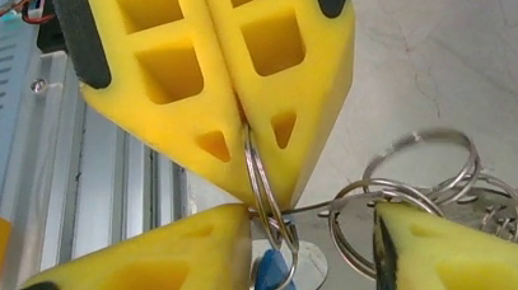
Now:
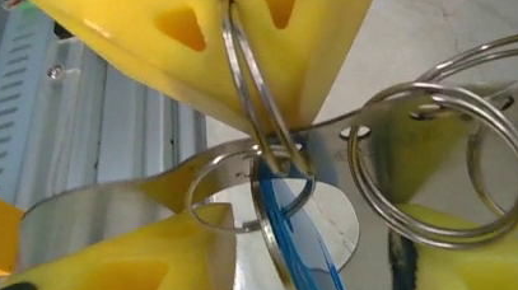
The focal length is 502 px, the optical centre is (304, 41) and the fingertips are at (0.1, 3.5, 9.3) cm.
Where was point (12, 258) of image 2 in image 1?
out of view
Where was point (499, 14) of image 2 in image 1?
[455, 52]
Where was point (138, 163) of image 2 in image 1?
[119, 175]
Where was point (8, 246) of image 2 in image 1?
out of view
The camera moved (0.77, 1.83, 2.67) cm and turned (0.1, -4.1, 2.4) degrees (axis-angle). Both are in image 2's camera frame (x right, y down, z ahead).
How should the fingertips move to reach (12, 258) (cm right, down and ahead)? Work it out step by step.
In image 1: out of view, so can't triangulate
Depth by eye: about 25.2 cm
Right of the camera: about -14.9 cm
Down from the camera: about 11.1 cm
From the fingertips = (right, down, depth) - fingertips = (-14.9, 11.1, 25.2) - (0.1, 3.5, 9.3) = (-15.0, 7.6, 15.9) cm
Is that point where the fingertips would close? no
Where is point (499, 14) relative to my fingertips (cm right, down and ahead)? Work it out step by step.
In image 1: (455, 52)
Lens distortion: small
Corrected for the turn = (455, 52) rotated by (-0.1, 4.1, -2.4) degrees = (495, 46)
Shift in y = 46 - 14 = 32 px
Pixels from centre = 46 - 41 = 5 px
Depth = (focal length * move down - pixels from centre * move ahead) / shift = (502 * 1.83 - 5 * 2.67) / 32 = (918.66 - 13.35) / 32 = 905.31 / 32 = 28.3 cm
Right of the camera = (x - centre x) * depth / focal length = (499 - 304) * 28.3 / 502 = 11.0 cm
Down from the camera = (y - centre y) * depth / focal length = (14 - 41) * 28.3 / 502 = -1.5 cm
From the fingertips = (right, down, depth) - fingertips = (11.0, -1.5, 28.3) - (0.1, 3.5, 9.3) = (10.9, -5.0, 19.0) cm
Is that point where the fingertips would close? no
